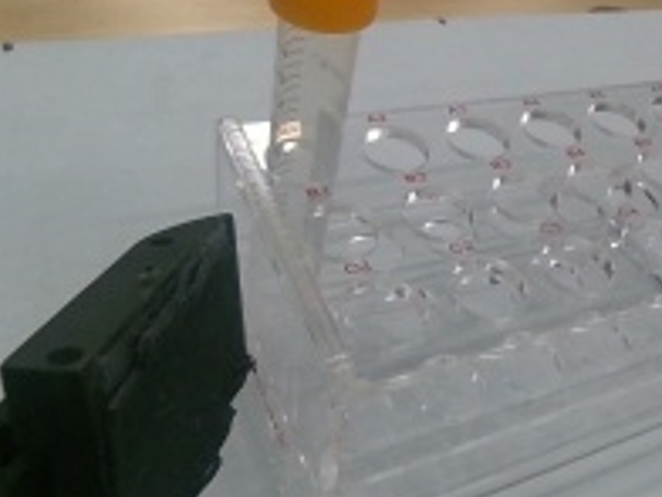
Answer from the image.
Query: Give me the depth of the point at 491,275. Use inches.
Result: Roughly 6.2 in
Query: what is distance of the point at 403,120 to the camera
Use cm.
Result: Roughly 19.0 cm
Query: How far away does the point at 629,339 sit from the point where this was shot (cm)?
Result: Roughly 19.3 cm
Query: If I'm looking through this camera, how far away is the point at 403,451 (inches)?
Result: Roughly 7.8 in
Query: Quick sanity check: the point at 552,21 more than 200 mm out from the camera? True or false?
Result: True
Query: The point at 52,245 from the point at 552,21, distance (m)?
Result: Roughly 0.286 m
